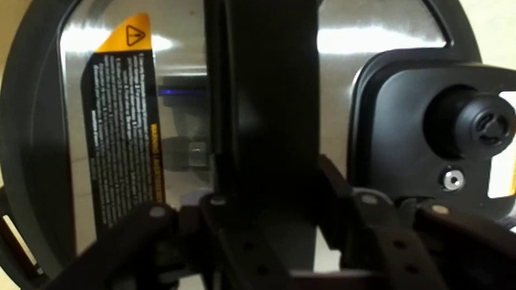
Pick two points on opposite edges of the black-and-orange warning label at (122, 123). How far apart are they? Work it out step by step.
True size ≈ 3.4 cm
Edge pixels: (85, 127), (158, 120)
Apparent size = √((158 - 85)² + (127 - 120)²) = 73 px
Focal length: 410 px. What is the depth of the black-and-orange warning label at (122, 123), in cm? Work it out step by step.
Depth = focal length · true size / apparent size = 410 · 3.4 / 73 = 19.1 cm
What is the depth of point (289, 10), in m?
0.139
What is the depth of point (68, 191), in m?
0.195
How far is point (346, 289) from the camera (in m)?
0.094
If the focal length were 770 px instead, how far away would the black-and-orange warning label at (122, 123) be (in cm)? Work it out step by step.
Depth = focal length · true size / apparent size = 770 · 3.4 / 73 = 35.9 cm
